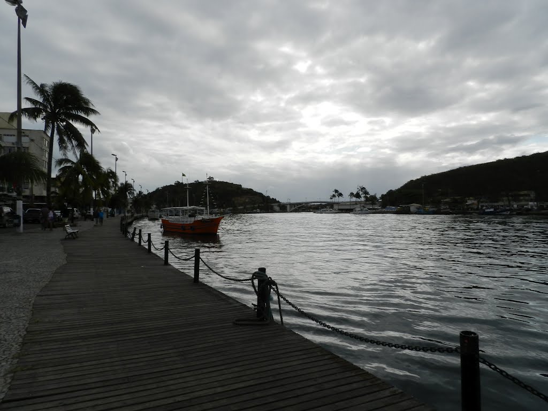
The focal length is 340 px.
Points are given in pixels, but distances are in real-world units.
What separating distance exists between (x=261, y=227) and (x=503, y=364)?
54.4 metres

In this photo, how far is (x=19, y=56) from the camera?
2175 centimetres

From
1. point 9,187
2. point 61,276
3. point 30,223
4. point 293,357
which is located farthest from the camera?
point 30,223

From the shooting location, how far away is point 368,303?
10586mm

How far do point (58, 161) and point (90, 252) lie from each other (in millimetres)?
34992

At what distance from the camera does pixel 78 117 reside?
100ft

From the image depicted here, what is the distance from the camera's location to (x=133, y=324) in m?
6.15

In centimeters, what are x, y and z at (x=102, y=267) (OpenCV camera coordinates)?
(-625, 225, 1227)

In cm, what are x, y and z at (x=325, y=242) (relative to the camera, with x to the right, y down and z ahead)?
(489, 347, 3188)

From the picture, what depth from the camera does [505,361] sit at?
6.82 meters

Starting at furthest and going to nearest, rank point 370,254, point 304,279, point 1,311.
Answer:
point 370,254 > point 304,279 > point 1,311

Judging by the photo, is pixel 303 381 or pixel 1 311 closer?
pixel 303 381

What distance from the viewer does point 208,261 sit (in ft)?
64.0

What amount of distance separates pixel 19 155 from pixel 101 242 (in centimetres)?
713

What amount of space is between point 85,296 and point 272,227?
55.0 meters

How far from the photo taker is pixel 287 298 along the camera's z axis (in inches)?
436

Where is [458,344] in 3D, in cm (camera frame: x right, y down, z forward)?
(415, 314, 758)

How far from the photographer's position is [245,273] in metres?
15.3

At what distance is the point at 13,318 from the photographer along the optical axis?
20.0 ft

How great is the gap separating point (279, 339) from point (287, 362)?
33.1 inches

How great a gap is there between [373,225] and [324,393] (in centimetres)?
6334

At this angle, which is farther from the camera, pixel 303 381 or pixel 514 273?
pixel 514 273

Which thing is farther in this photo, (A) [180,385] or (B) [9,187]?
(B) [9,187]
